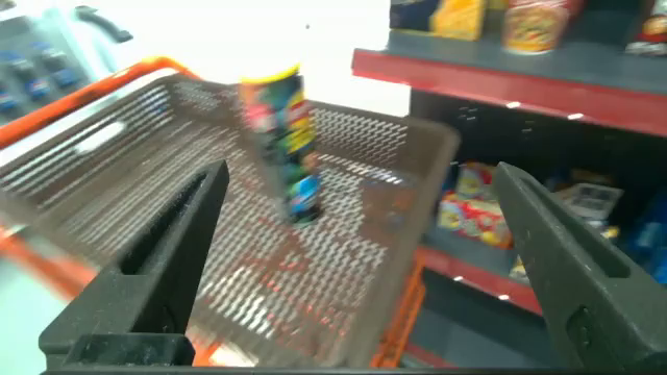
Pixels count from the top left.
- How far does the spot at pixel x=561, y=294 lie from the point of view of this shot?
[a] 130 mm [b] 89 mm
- b
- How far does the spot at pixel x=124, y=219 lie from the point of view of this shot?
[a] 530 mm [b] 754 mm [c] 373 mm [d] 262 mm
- a
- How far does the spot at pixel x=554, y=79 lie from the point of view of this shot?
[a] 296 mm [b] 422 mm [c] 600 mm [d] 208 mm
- b
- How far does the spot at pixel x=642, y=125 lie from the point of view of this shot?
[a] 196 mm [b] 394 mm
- b
